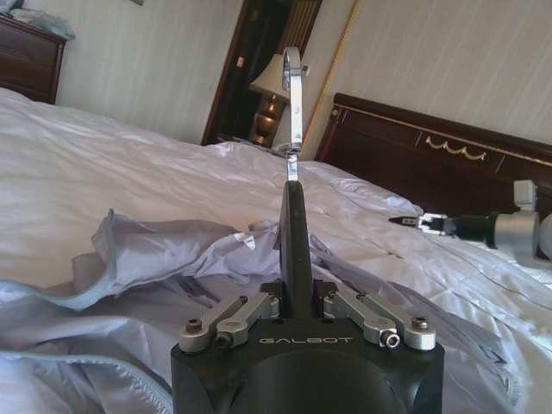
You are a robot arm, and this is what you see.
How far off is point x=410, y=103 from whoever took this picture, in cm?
Maybe 221.9 centimeters.
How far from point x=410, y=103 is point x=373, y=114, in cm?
Just about 25.1 centimeters.
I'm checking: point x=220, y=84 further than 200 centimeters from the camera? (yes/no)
Yes.
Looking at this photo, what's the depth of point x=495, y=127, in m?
Point x=495, y=127 sits about 1.861 meters away.
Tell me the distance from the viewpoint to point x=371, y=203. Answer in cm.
142.2 centimeters, roughly.
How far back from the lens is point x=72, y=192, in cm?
That's 61.6 centimeters.
